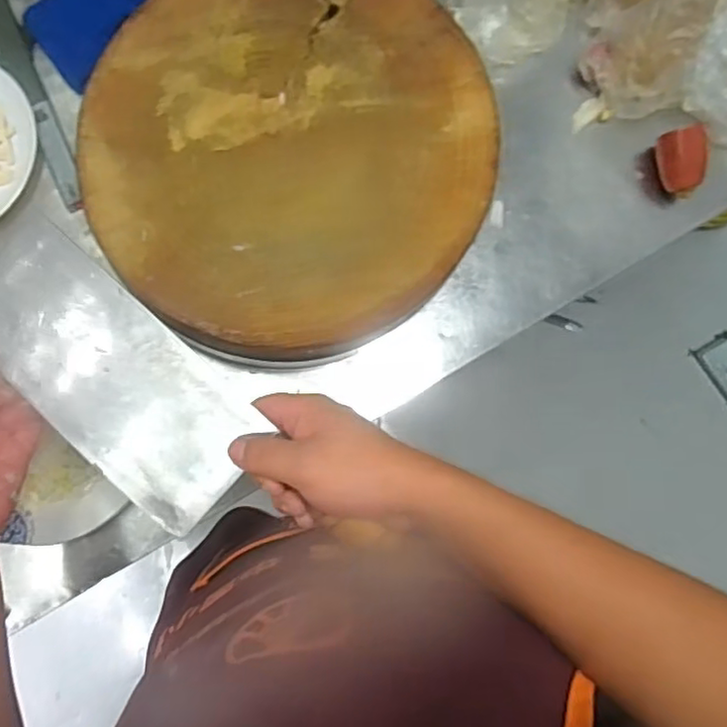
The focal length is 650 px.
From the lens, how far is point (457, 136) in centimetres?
60.0

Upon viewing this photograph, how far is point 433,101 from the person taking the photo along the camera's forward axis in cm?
60.4

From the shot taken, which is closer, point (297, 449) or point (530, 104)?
point (297, 449)

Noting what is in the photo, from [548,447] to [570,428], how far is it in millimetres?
60

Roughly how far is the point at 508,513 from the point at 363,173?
33.0cm

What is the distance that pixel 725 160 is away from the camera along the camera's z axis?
0.73 m

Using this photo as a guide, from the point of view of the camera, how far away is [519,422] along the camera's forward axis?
5.016ft

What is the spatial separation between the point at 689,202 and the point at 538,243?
154 mm

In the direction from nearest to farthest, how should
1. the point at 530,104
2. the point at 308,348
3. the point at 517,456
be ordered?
1. the point at 308,348
2. the point at 530,104
3. the point at 517,456

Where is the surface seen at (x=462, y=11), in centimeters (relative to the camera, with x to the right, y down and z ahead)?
(8.8, -35.0, 70.8)

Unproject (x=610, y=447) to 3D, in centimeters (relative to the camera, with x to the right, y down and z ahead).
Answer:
(51.0, 18.8, 154.5)

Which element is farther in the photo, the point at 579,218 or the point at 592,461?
the point at 592,461

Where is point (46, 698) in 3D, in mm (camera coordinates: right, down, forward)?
(-663, 703, 1226)

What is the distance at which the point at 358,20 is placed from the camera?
2.003 feet

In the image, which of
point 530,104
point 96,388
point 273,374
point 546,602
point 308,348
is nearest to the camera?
point 546,602

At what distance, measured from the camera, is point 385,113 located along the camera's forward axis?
0.60m

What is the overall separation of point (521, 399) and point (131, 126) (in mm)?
1135

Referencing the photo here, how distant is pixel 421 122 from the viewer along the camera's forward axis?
23.55 inches

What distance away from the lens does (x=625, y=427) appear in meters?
1.55

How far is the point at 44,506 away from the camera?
55.5 cm

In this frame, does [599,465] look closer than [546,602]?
No

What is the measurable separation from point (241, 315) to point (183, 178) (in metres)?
0.14

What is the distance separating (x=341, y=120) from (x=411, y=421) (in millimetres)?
923
